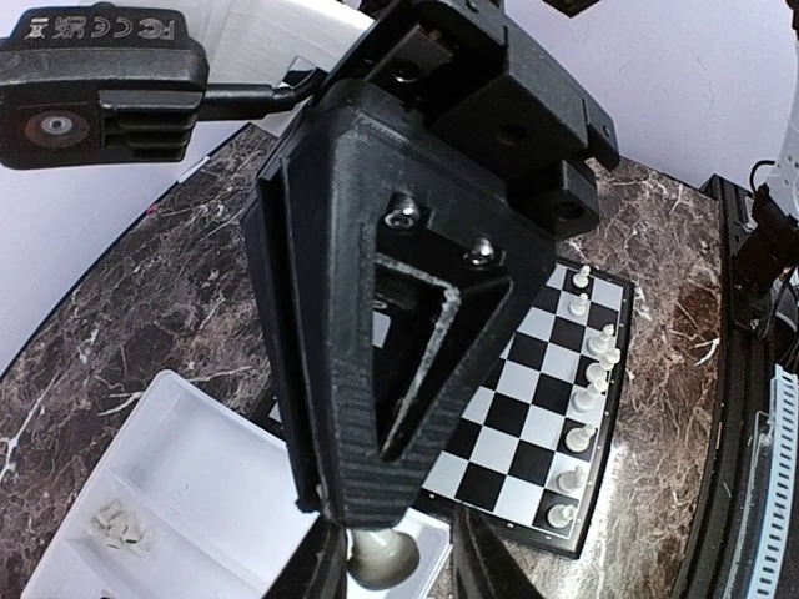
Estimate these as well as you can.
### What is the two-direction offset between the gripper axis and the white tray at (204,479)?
Left by 15.7 centimeters, down by 17.5 centimeters

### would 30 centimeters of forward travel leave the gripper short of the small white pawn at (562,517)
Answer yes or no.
No

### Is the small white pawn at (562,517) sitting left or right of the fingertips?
Right

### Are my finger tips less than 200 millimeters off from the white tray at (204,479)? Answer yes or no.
No

